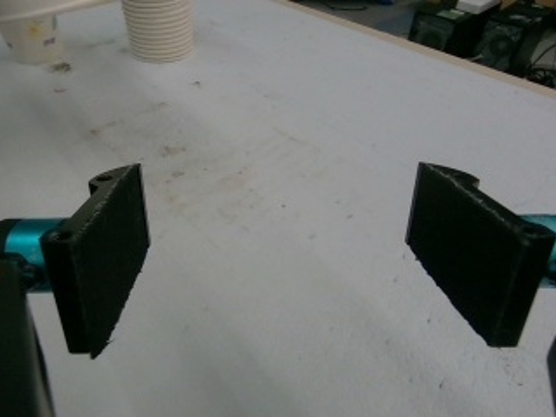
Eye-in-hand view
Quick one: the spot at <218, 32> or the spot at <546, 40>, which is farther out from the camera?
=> The spot at <546, 40>
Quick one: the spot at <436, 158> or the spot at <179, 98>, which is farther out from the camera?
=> The spot at <179, 98>
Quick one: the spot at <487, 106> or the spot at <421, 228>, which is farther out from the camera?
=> The spot at <487, 106>
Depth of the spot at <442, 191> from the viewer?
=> 10.1cm
